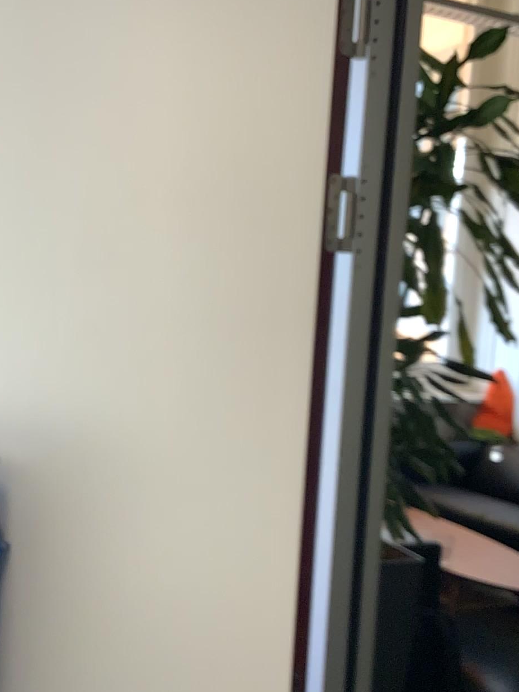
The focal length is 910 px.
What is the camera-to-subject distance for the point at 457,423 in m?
2.36

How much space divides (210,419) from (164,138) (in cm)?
51

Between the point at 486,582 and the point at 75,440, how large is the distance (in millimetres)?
2379

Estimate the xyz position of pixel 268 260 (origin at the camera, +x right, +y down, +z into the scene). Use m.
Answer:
(0.01, -0.14, 1.48)

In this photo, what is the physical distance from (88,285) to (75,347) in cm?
13

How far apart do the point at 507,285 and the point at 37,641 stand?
1482 mm

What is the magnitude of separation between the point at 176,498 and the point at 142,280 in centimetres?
40

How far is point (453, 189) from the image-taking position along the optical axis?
7.44 ft

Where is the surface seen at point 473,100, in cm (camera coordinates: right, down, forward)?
(55, -63, 240)

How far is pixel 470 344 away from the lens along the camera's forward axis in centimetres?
241

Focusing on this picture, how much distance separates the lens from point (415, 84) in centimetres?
215

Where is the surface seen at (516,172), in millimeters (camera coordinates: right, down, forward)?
(679, -459, 2449)

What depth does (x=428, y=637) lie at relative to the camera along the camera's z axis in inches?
108

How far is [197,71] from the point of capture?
5.18 feet

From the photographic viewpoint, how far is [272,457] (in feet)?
4.83

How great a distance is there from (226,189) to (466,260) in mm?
1000

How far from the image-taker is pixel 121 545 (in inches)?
66.7

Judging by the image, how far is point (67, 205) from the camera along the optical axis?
1.80m
